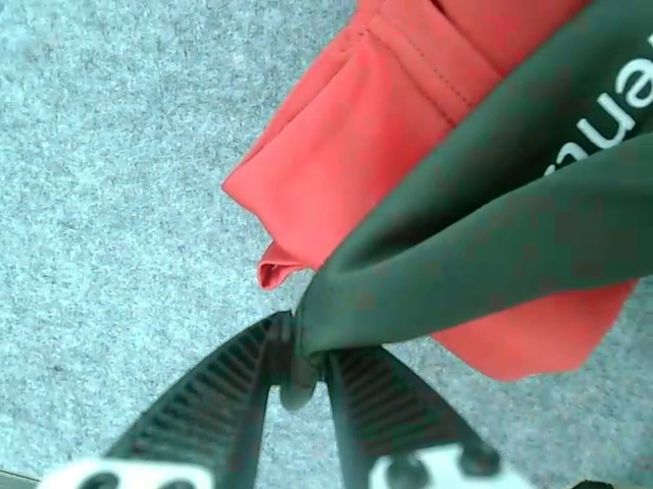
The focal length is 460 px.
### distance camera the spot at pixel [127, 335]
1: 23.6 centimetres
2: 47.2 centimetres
1

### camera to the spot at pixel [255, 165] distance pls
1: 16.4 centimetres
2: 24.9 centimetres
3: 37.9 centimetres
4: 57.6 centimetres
1

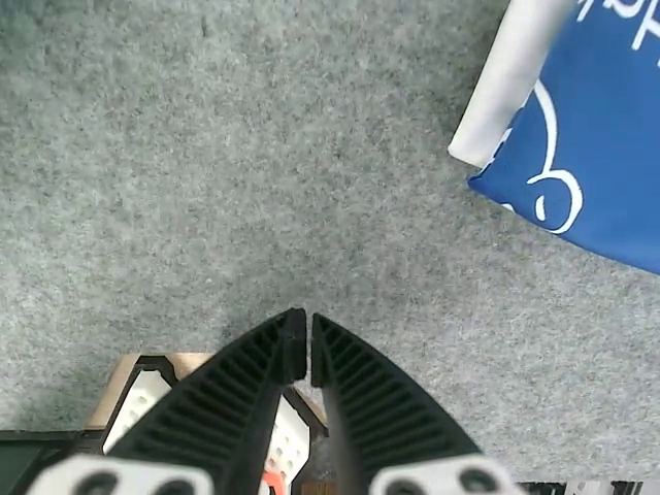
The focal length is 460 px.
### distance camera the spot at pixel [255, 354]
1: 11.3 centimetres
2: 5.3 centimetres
1

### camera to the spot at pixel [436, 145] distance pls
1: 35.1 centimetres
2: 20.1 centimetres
2

